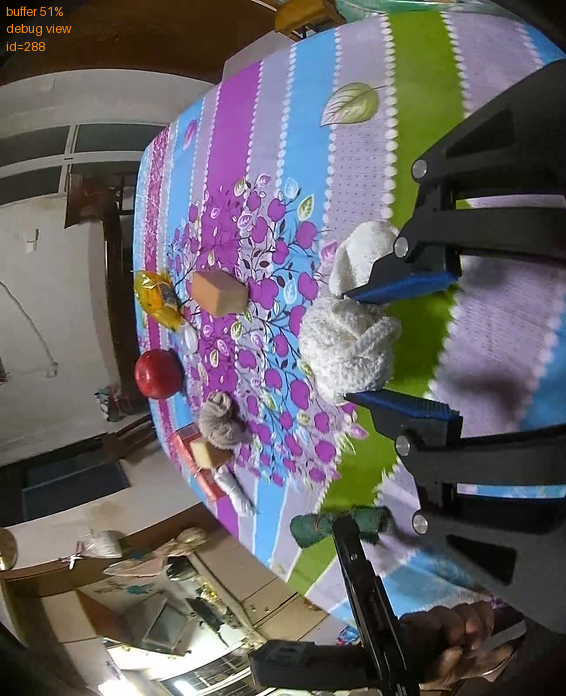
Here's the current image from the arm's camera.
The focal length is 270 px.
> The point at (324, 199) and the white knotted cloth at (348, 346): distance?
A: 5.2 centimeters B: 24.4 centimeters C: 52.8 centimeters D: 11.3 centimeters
D: 11.3 centimeters
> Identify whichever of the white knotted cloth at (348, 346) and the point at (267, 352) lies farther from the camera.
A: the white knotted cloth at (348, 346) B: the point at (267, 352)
B: the point at (267, 352)
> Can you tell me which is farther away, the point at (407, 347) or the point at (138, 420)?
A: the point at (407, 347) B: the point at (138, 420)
B: the point at (138, 420)
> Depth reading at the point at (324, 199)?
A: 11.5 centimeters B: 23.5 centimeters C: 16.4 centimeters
C: 16.4 centimeters
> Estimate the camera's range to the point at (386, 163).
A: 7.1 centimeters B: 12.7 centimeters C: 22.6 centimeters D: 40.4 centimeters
B: 12.7 centimeters
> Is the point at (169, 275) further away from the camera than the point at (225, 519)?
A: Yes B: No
B: No
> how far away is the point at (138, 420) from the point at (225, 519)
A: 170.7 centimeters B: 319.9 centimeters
A: 170.7 centimeters
